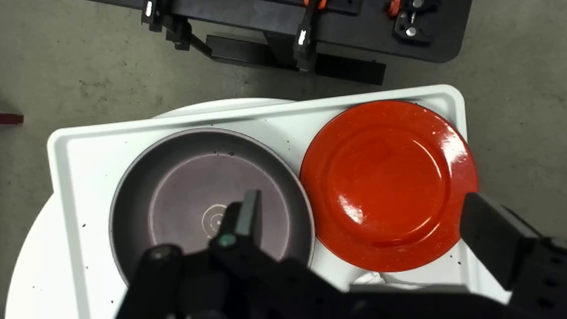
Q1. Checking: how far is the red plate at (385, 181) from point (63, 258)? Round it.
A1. 56 cm

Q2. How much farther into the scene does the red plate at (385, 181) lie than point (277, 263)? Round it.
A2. 44 cm

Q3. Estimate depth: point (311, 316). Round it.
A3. 8 cm

